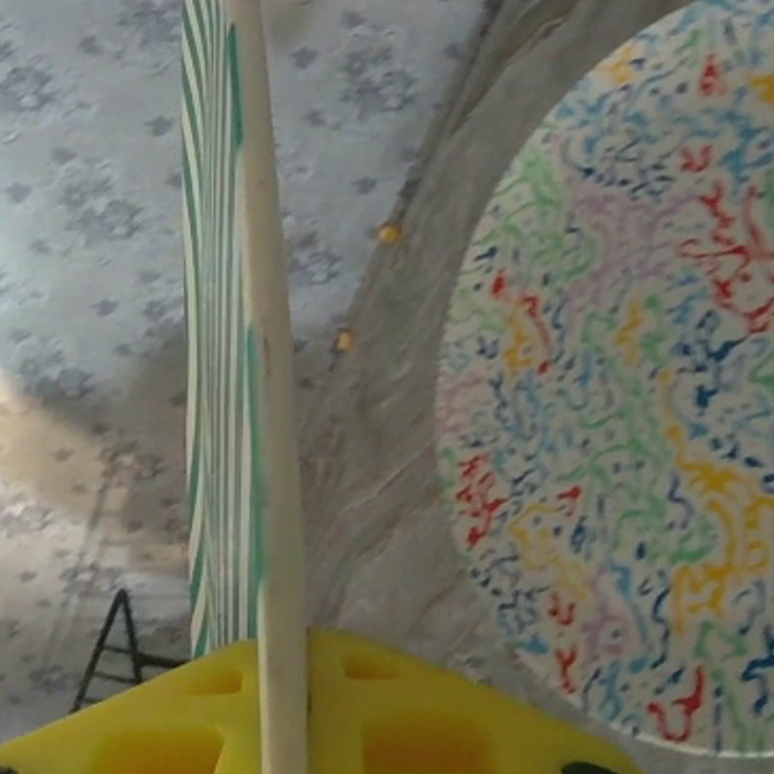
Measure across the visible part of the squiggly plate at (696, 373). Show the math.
Real span ≈ 25.0 cm
Edge pixels: (694, 5), (694, 749)
Apparent span = 749 − 5 = 744 px
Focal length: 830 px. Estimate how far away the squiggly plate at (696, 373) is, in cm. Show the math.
Distance from the camera = focal length × real span / apparent span = 830 × 25.0 / 744 = 27.9 cm
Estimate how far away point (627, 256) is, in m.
0.314
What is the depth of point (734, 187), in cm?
27.5
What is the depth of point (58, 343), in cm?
50.9
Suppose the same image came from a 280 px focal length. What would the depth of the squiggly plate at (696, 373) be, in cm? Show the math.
Distance from the camera = focal length × real span / apparent span = 280 × 25.0 / 744 = 9.4 cm
